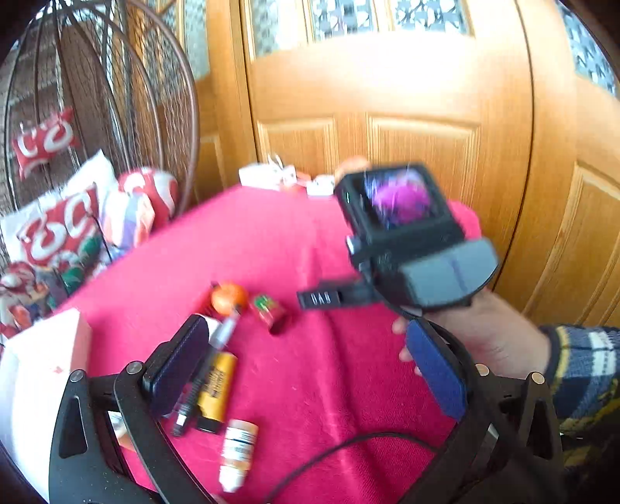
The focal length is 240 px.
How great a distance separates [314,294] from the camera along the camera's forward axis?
198 mm

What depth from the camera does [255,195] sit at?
0.548 metres

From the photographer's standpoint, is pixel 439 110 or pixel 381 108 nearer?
pixel 439 110

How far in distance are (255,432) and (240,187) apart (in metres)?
0.588

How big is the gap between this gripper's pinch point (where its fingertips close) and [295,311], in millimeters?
124

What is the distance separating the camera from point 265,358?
20.6 centimetres

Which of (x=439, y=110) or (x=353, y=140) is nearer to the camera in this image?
(x=439, y=110)

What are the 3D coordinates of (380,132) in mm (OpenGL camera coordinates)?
(156, 260, -445)

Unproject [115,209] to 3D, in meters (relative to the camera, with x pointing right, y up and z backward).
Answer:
(-0.492, 0.113, -0.459)

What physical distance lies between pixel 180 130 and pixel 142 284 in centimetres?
47.8

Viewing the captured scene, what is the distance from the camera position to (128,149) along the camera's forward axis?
64.9 cm

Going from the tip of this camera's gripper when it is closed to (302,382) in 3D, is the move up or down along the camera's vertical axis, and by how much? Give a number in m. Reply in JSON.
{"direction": "down", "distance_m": 0.075}

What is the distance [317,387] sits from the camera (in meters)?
0.178

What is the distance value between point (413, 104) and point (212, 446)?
23.07 inches

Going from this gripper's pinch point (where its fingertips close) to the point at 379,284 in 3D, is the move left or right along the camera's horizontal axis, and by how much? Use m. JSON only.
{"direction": "right", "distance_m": 0.045}

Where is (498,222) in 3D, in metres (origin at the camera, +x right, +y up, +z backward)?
(0.410, 0.067, -0.386)

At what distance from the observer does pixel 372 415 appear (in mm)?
150

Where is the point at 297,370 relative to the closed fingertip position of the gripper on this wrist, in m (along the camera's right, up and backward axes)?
(-0.009, -0.068, -0.062)

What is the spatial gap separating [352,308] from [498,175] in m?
0.408

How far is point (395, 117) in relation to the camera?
0.411m

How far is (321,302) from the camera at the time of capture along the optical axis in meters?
0.196

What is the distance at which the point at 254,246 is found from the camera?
36.6cm

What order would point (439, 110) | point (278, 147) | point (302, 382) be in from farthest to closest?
point (278, 147) → point (439, 110) → point (302, 382)

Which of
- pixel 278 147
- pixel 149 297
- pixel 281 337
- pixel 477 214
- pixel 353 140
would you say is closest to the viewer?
pixel 281 337

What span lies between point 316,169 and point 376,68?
296 millimetres

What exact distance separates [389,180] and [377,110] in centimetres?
36.7

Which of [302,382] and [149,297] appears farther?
[149,297]
